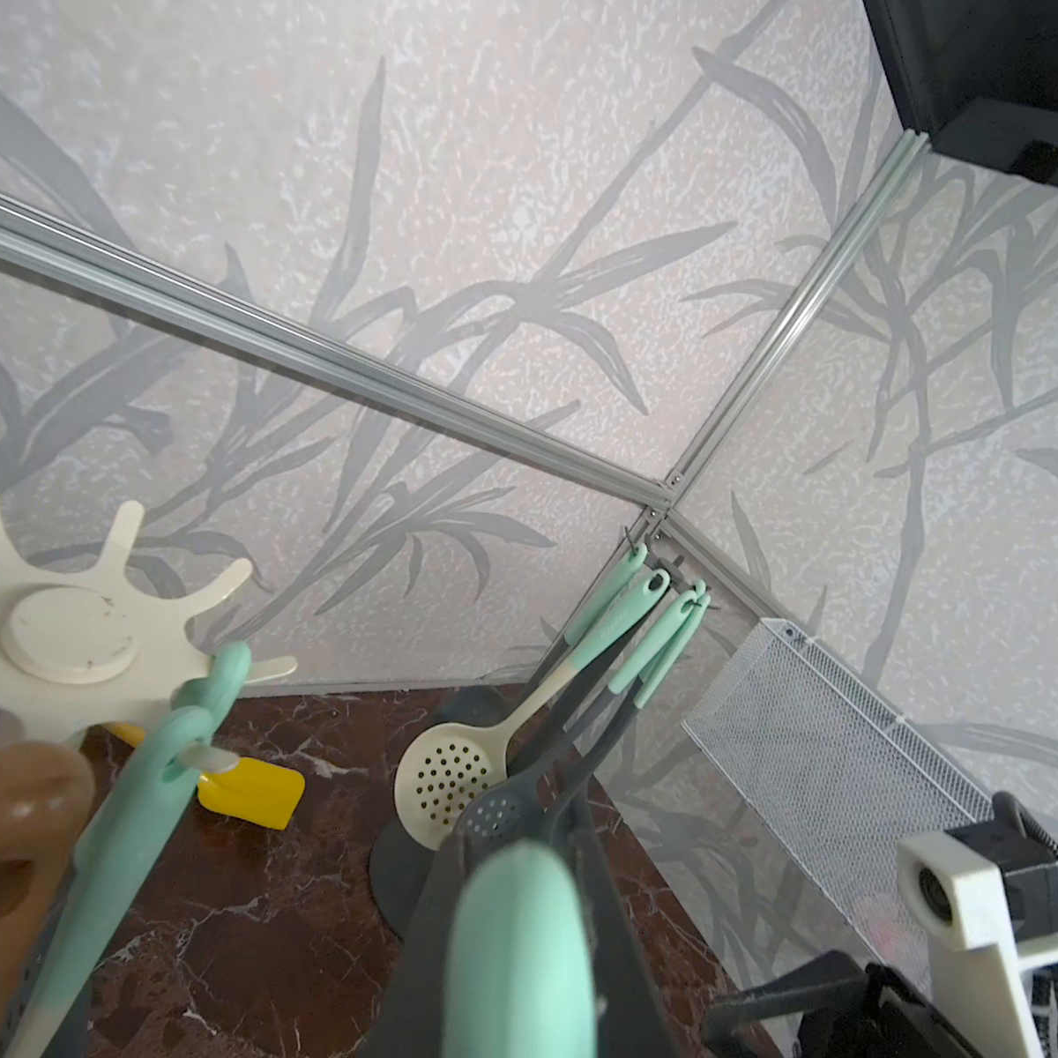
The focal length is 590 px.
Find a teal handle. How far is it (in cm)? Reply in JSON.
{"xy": [629, 563], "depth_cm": 49.2}
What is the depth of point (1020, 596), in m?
0.671
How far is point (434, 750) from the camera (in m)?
0.560
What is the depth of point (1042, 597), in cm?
65.8
